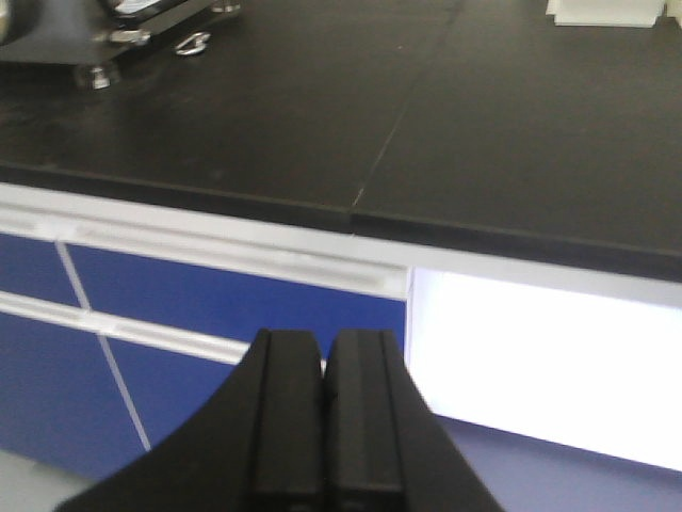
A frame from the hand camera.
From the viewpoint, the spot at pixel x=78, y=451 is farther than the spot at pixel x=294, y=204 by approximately 55.6 cm.
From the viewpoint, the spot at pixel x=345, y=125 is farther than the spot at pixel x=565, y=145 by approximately 7.4 cm.
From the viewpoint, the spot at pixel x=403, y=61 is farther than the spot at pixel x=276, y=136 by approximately 16.4 cm.
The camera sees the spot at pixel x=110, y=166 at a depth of 53.3 cm.
